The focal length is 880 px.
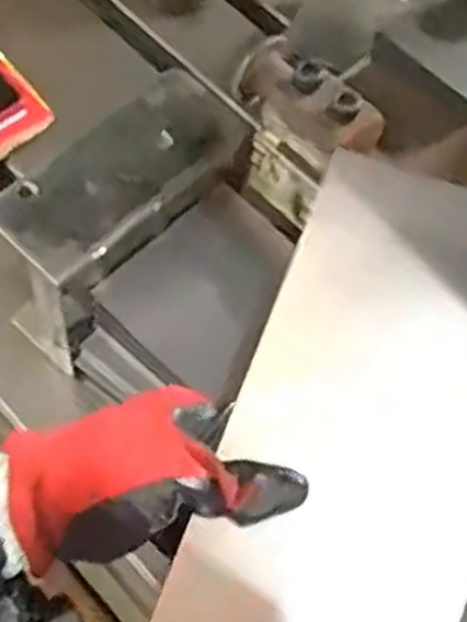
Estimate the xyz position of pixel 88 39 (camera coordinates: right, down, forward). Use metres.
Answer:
(-0.133, -0.244, 0.834)

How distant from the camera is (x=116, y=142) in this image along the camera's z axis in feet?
1.884

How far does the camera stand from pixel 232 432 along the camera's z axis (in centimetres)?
38.2

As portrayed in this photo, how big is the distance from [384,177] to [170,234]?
0.193 metres

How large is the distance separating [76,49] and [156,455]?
1.880 feet

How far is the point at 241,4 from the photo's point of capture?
843mm

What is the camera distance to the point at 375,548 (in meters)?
0.368

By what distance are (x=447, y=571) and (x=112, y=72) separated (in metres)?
0.618

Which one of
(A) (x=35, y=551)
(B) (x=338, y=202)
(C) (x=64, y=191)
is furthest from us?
(C) (x=64, y=191)

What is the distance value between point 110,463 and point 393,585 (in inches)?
5.14

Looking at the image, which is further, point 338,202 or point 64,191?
point 64,191

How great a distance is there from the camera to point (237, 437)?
1.252 ft

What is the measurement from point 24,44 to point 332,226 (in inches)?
20.24

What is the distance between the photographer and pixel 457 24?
61.3cm

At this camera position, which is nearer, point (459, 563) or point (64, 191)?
point (459, 563)

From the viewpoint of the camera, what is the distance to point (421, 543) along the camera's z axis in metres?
0.367

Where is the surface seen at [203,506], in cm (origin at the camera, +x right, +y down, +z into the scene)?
(-1.2, 8.0, 35.2)

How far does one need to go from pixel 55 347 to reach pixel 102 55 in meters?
0.335

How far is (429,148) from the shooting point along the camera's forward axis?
57.5 cm

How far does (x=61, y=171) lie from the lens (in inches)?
21.73

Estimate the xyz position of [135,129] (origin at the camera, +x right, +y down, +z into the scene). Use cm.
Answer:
(-6.3, -11.4, 58.0)

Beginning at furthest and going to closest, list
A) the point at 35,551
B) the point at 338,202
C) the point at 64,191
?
1. the point at 64,191
2. the point at 338,202
3. the point at 35,551
